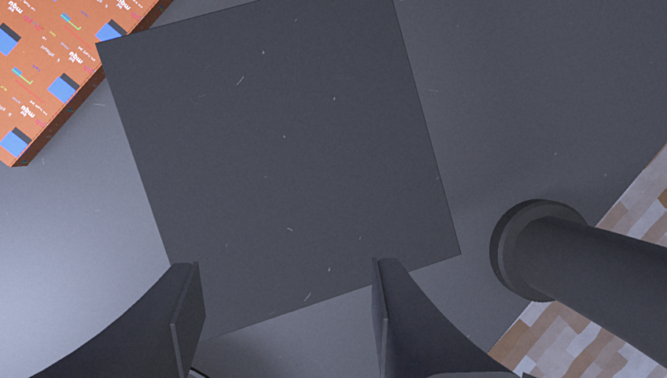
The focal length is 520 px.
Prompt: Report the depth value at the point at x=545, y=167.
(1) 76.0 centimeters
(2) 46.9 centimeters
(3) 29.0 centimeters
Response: 2

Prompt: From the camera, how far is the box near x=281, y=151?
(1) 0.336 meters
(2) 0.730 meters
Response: 1

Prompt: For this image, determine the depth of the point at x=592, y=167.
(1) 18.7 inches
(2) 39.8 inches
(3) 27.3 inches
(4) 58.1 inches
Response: 1

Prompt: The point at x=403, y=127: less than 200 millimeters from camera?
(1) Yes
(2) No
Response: 2

